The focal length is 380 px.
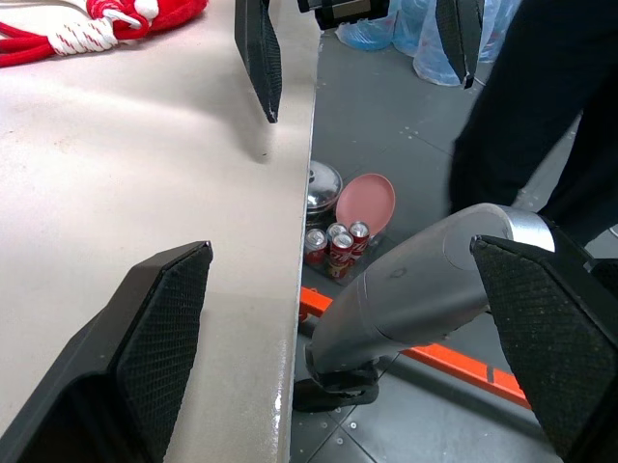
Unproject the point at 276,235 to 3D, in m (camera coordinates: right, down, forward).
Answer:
(-0.011, 0.002, 0.139)

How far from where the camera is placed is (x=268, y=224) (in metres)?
0.143

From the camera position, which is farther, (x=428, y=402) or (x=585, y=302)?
(x=428, y=402)

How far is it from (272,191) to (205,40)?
0.440ft

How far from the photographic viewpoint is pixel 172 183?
152mm

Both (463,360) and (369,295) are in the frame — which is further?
(463,360)

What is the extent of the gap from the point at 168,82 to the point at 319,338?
0.342 metres

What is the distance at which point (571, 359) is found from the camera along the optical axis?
66 millimetres

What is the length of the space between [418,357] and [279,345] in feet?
2.298

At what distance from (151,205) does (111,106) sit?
7.2cm

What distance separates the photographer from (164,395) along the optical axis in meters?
0.072

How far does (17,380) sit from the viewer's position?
10.1cm

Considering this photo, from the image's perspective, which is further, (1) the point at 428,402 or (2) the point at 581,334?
(1) the point at 428,402

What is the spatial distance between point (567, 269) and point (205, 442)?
0.092 m

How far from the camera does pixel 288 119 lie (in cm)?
18.4

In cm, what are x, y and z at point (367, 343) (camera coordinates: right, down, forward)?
(6.0, 11.5, 38.1)

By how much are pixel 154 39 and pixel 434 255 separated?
0.837ft

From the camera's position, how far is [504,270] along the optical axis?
8.8 cm

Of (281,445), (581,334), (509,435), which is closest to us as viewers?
(581,334)

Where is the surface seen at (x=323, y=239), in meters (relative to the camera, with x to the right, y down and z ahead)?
(0.037, 0.024, 0.944)

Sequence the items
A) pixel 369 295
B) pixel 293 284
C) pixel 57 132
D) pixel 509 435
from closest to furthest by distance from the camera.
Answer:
1. pixel 293 284
2. pixel 57 132
3. pixel 369 295
4. pixel 509 435

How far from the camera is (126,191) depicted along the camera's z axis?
0.148 metres

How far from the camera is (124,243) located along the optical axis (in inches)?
5.21
